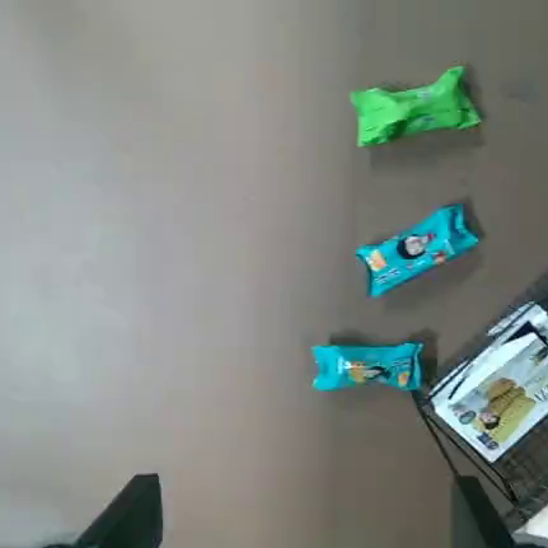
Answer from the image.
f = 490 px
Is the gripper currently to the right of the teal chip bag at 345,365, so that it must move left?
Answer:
no
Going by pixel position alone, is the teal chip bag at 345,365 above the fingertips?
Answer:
Yes.
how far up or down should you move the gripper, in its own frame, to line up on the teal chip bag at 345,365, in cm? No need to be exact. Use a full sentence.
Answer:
In gripper coordinates, the vertical correction needed to align with the teal chip bag at 345,365 is 5 cm down.
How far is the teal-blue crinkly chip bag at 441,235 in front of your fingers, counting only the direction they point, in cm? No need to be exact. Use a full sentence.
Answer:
Ignoring sideways offset, the teal-blue crinkly chip bag at 441,235 is ahead of the fingertips along the gripper's axis by 38 cm.
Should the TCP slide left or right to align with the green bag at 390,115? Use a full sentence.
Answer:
The lateral correction needed for the green bag at 390,115 is to the right.
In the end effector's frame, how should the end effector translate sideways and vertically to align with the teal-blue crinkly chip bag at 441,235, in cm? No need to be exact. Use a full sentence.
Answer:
The alignment correction needed for the teal-blue crinkly chip bag at 441,235 in the tool frame is 12 cm to the right and 9 cm up.
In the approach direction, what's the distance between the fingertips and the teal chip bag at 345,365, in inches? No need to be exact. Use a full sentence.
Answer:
In the gripper's forward direction, the gap from the tips to the teal chip bag at 345,365 measures 15 in.
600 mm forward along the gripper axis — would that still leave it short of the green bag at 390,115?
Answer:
no
